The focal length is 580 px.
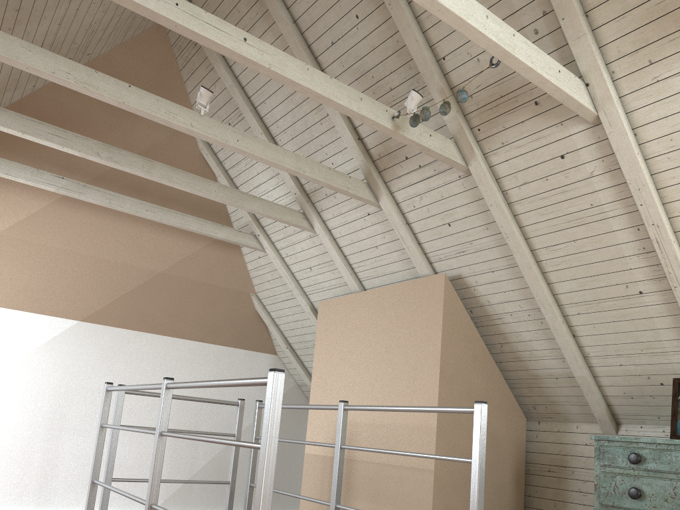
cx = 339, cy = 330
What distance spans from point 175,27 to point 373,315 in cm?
195

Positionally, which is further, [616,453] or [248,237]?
[248,237]

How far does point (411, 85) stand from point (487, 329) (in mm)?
1318

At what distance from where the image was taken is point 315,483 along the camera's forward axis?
11.8ft

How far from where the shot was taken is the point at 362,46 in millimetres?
2584

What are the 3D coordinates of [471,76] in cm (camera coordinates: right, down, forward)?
(53, -102, 235)

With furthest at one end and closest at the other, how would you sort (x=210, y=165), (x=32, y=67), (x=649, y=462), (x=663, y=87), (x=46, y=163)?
(x=210, y=165) → (x=46, y=163) → (x=649, y=462) → (x=32, y=67) → (x=663, y=87)

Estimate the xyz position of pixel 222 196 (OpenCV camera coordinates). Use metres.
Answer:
(-0.64, -0.73, 3.18)

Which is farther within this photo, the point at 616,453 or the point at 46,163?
the point at 46,163

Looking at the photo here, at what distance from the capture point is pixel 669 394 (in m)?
2.66

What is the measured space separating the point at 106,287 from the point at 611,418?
3221 mm

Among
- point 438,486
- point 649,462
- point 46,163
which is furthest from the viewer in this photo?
point 46,163

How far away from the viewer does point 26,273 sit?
12.2 feet

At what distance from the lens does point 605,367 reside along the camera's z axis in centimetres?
281

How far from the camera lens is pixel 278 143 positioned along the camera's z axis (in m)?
3.32

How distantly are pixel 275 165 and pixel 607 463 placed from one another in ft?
6.36

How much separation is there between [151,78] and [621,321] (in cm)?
290

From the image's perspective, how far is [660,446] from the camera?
225cm

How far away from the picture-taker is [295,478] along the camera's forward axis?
4.94 m

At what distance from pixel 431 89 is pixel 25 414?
3.17 meters

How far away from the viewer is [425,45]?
7.77 feet

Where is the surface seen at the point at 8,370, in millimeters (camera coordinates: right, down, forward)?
(-2124, 256, 3740)

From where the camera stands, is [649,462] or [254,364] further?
[254,364]
